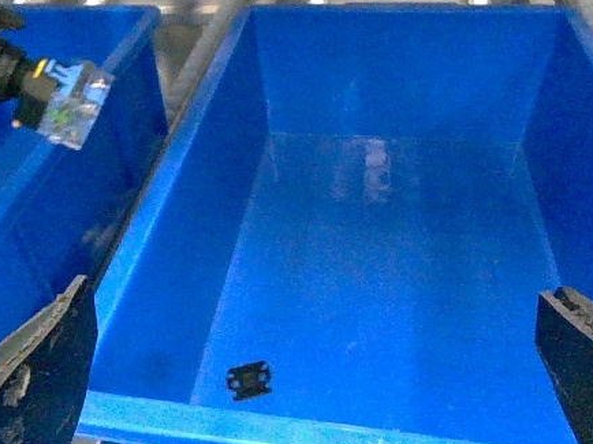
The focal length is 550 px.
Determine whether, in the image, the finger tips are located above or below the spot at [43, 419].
Above
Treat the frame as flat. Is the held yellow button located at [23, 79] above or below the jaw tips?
Above
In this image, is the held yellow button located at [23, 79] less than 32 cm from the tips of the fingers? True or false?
True
